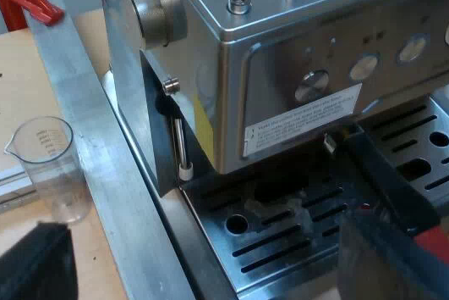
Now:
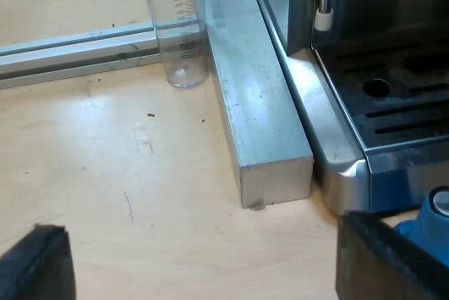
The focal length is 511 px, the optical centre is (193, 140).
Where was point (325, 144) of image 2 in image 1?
[204, 285]
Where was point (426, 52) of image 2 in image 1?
[270, 181]
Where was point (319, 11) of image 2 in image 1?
[181, 166]
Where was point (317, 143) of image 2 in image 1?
[198, 287]
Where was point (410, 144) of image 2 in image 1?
[269, 278]
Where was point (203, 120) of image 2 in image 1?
[94, 258]
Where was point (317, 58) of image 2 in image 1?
[186, 199]
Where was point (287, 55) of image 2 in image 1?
[160, 196]
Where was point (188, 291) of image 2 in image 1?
out of view
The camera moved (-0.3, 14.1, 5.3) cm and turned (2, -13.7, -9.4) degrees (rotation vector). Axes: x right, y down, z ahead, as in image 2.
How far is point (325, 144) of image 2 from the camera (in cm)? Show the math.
Same point in image 1: (204, 285)
Lens distortion: small
Without the rotation = (204, 285) rotated by (-2, 13.7, 9.4) degrees = (303, 319)
Shift in y = 319 - 144 = 175 px
Pixels from centre = 319 - 140 = 179 px
Depth = (focal length * move down - pixels from centre * move ahead) / shift = (511 * 14.1 - 179 * 5.3) / 175 = (7205.1 - 948.7) / 175 = 6256.4 / 175 = 35.8 cm
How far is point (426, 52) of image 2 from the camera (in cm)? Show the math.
Same point in image 1: (270, 181)
Lens distortion: small
Without the rotation = (270, 181) rotated by (-2, 13.7, 9.4) degrees = (392, 226)
Shift in y = 226 - 52 = 174 px
Pixels from centre = 226 - 140 = 86 px
Depth = (focal length * move down - pixels from centre * move ahead) / shift = (511 * 14.1 - 86 * 5.3) / 174 = (7205.1 - 455.8) / 174 = 6749.3 / 174 = 38.8 cm
